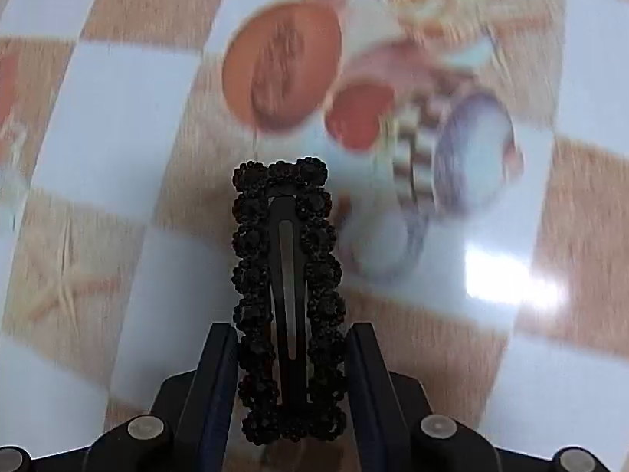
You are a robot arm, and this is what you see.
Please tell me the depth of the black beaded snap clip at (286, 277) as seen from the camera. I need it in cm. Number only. 11.5
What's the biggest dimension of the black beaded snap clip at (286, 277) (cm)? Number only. 7.5
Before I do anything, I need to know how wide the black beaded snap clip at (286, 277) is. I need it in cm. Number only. 2.6
